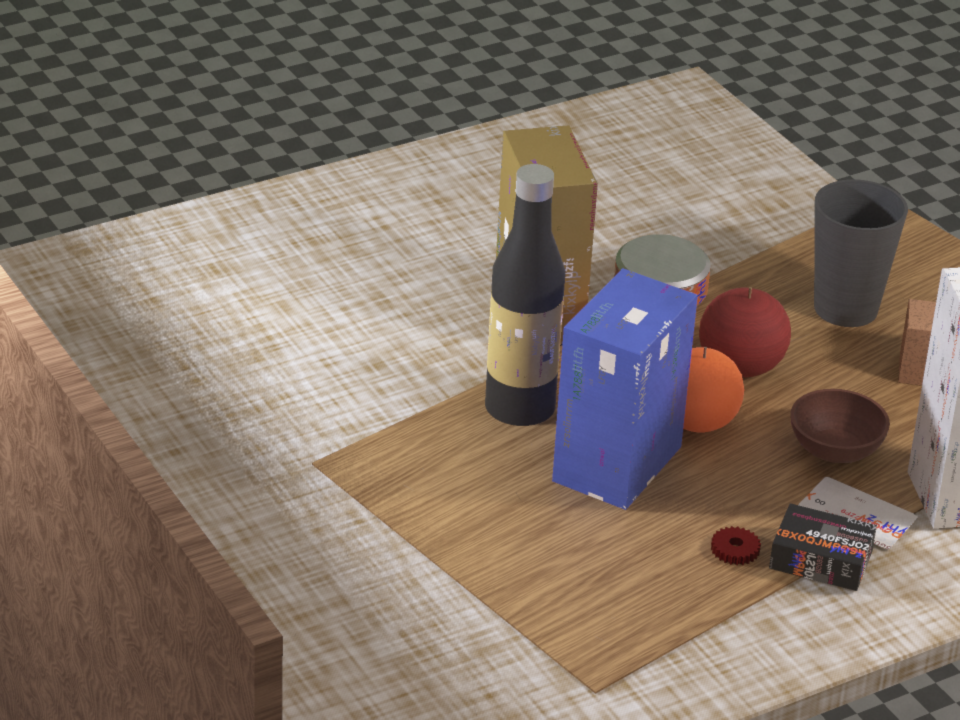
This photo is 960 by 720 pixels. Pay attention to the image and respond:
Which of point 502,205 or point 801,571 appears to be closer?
point 801,571

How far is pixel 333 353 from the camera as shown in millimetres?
2445

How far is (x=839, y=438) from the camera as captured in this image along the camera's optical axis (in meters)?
2.369

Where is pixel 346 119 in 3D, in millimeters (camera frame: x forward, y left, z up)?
(4362, 206, 372)

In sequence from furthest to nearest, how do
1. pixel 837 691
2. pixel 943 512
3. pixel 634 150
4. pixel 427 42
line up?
1. pixel 427 42
2. pixel 634 150
3. pixel 943 512
4. pixel 837 691

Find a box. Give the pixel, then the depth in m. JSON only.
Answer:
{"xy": [623, 387], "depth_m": 2.219}

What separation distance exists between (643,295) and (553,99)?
2.209 meters

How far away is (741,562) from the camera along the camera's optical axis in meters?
2.234

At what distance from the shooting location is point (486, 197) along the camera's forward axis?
2.658m

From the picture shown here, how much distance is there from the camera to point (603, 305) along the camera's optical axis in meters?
2.245

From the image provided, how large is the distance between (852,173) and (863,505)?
6.737ft

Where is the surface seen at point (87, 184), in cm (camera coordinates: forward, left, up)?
(417.9, 58.1, 26.0)

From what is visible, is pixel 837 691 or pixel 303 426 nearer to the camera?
pixel 837 691

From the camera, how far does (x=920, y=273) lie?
2.583m

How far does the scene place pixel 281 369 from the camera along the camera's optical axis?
95.38 inches

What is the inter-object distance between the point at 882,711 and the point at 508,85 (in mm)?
1483

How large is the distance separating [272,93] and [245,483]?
2.187 meters

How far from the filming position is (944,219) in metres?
4.206
